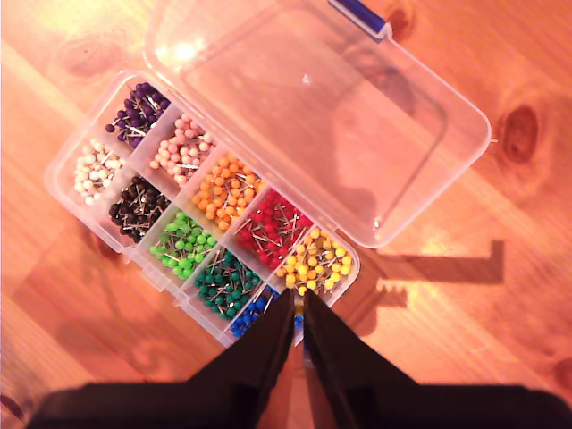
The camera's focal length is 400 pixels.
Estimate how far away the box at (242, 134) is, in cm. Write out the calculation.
Actual size ~ 13.1 cm
Opposite edges: (145, 51), (373, 247)
Size in pixels = sqrt((373 - 145)**2 + (247 - 51)**2) = 301 px
Distance from the camera = focal length * actual size / size in pixels = 400 * 13.1 / 301 = 17.4 cm
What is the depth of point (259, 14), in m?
0.175
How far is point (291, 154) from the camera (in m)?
0.176
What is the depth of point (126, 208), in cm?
17.8
